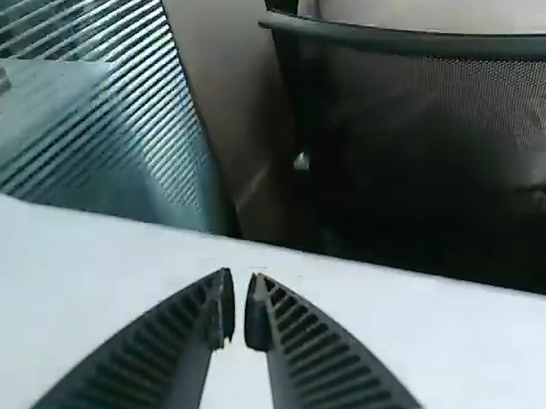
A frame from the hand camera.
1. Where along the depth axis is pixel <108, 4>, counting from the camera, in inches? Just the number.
37.9
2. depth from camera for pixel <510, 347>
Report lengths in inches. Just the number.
18.2
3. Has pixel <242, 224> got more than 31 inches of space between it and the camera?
yes
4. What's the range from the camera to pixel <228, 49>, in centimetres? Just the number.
126.9
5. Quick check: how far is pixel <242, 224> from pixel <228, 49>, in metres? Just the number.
0.471
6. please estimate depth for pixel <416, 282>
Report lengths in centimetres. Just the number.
52.8
